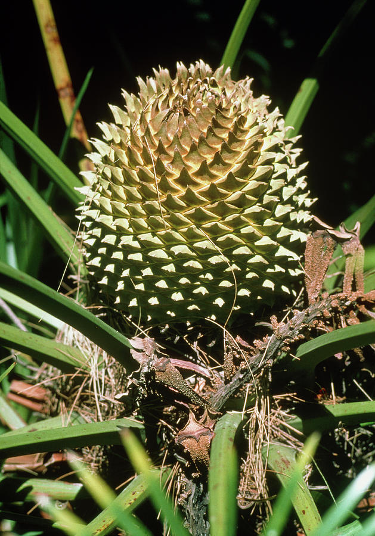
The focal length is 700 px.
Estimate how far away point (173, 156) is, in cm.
57.6
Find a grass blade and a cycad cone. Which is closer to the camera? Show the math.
Grass blade: pixel (74, 114), depth ≈ 72.0 cm
Cycad cone: pixel (194, 200), depth ≈ 57.5 cm
Depths: 57.5 < 72.0
Closer: cycad cone
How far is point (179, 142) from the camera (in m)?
0.581
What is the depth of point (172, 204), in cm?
57.4
